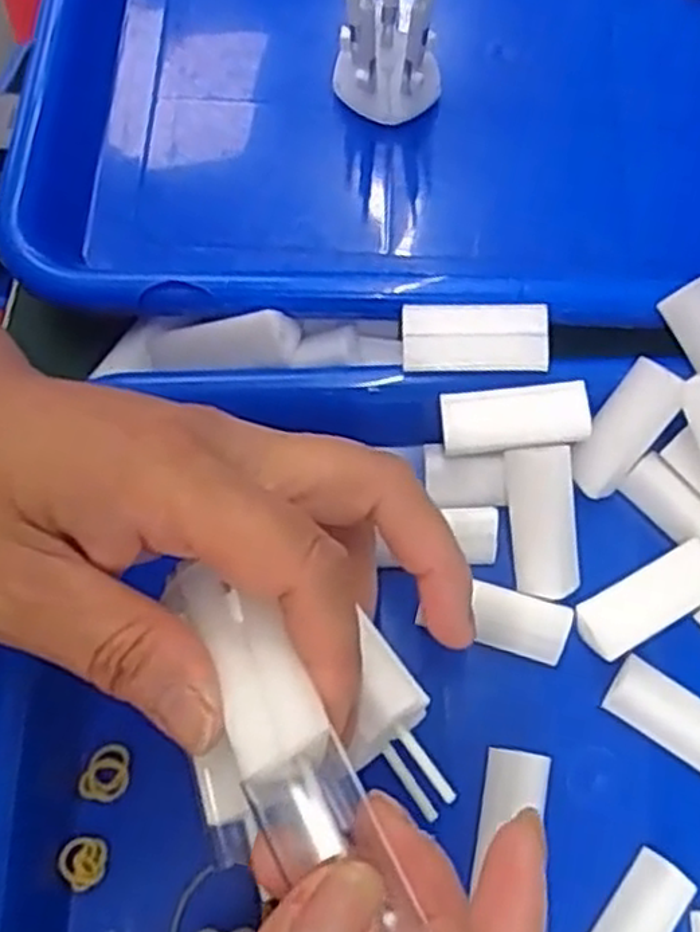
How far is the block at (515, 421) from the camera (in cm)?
27.3
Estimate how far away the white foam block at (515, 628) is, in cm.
26.9
